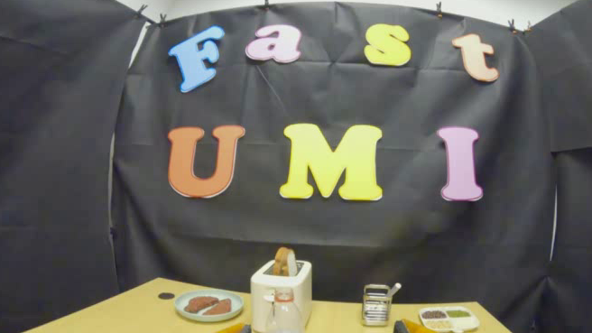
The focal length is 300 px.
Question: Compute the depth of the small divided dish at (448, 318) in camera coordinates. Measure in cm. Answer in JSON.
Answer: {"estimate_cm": 59.8}

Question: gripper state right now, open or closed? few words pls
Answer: Looks open

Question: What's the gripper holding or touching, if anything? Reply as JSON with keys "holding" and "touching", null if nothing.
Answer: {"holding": null, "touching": null}

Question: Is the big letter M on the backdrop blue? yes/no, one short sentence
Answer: No, the M is yellow.

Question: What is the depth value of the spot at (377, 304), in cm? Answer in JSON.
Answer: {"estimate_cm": 66.2}

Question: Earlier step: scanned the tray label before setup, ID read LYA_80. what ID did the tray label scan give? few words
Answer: LYA_80

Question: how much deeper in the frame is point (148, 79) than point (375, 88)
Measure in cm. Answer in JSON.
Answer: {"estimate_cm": 23.8}

